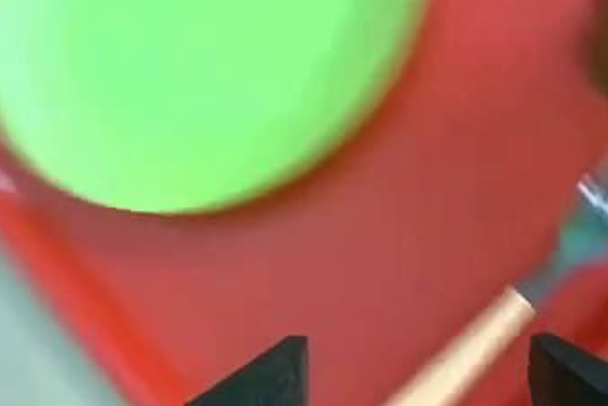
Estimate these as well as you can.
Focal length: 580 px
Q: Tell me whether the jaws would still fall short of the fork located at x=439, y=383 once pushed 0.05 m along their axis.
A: yes
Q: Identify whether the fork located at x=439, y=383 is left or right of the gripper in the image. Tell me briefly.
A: My answer: right.
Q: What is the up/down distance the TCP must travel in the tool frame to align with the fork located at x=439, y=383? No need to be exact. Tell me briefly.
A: Target offset 0.09 m down.
